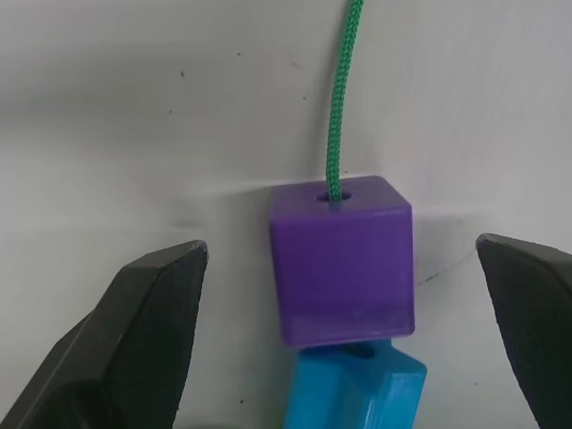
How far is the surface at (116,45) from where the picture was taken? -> 10.1 centimeters
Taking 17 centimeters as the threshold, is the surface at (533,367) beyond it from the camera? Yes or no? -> no
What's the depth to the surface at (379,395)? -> 9.0 centimeters
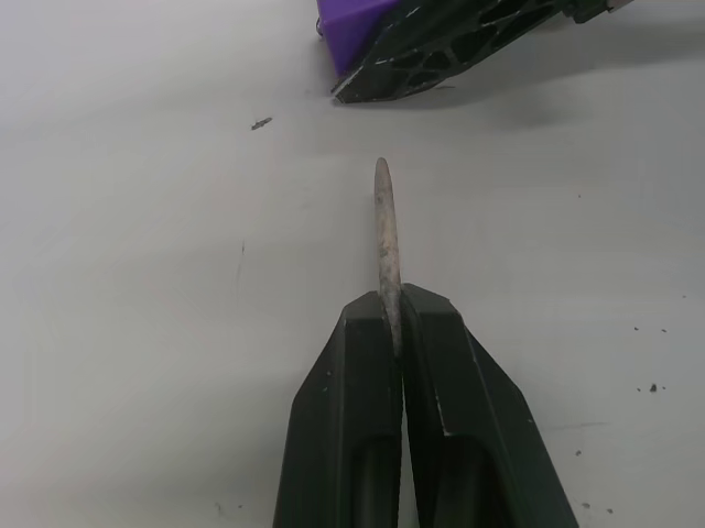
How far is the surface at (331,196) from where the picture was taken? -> 12.4 centimeters
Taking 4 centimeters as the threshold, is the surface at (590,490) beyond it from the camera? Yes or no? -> yes
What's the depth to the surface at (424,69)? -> 12.5 centimeters
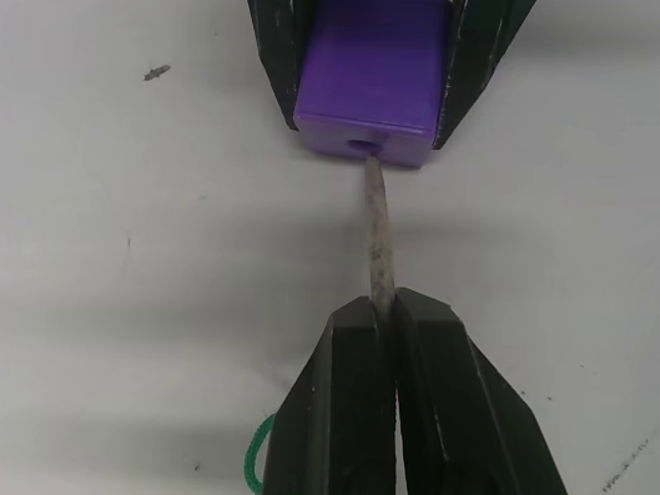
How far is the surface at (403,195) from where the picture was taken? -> 12.1 centimeters
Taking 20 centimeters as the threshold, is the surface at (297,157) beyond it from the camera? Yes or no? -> no
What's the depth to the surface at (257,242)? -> 12.4 centimeters
